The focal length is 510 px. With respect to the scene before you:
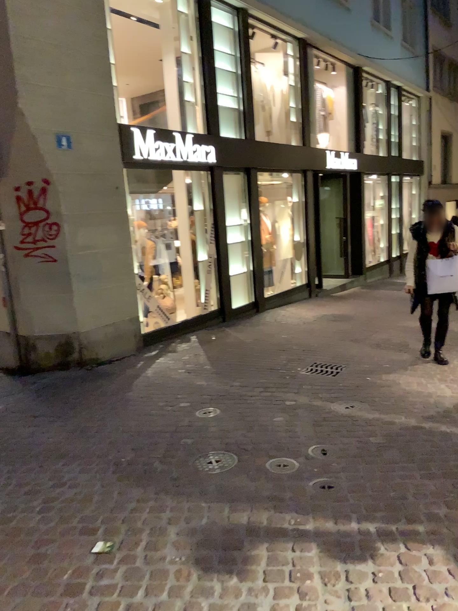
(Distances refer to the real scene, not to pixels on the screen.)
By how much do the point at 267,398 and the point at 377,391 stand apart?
95 cm

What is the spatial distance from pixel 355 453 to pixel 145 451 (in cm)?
139

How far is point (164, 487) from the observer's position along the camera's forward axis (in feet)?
9.67

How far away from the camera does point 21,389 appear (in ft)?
16.2

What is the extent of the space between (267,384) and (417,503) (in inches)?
92.6

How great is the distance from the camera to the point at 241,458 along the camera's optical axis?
3.28 meters

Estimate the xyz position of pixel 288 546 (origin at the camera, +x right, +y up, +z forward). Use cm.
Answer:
(28, -113, 232)

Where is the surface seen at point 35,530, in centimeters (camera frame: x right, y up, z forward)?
(-97, -117, 257)

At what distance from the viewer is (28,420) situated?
13.5 ft

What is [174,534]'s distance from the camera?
2467 millimetres

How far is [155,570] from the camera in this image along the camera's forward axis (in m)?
2.21

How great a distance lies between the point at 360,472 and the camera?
2982 mm

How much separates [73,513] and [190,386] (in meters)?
2.24

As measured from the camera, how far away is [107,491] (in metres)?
2.92

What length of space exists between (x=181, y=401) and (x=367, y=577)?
260 cm

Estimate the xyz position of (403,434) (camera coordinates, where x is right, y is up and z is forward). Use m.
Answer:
(1.19, -0.92, 3.46)

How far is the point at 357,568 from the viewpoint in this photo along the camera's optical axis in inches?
84.3
